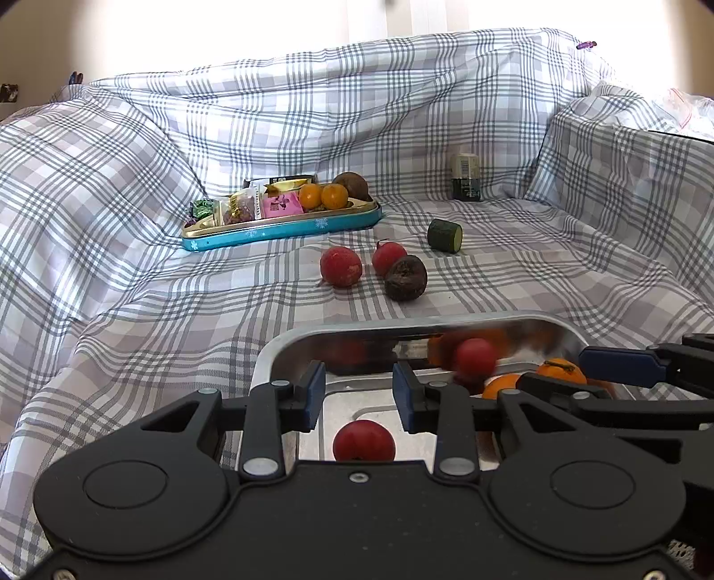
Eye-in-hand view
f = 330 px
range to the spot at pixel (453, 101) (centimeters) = 54
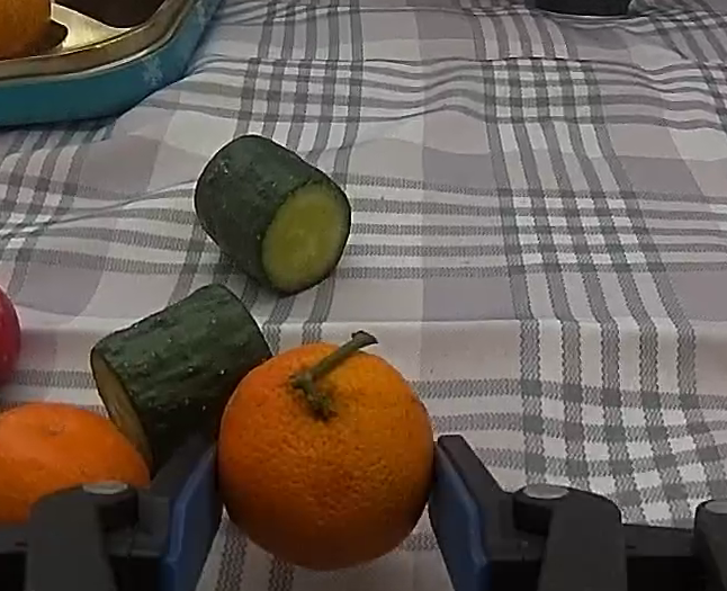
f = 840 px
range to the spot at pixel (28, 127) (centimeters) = 32
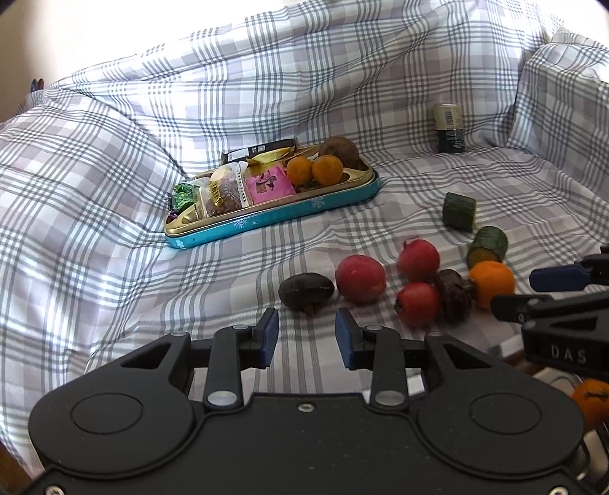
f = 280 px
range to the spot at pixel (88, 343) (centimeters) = 24
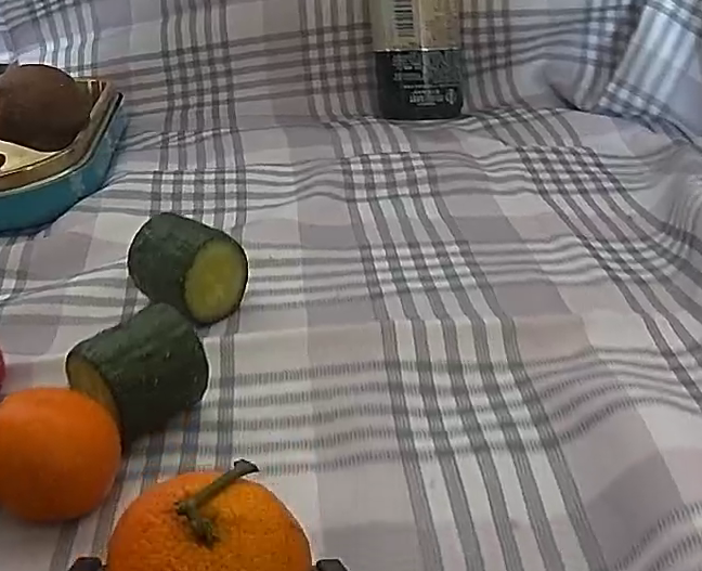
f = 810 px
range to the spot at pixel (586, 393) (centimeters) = 25
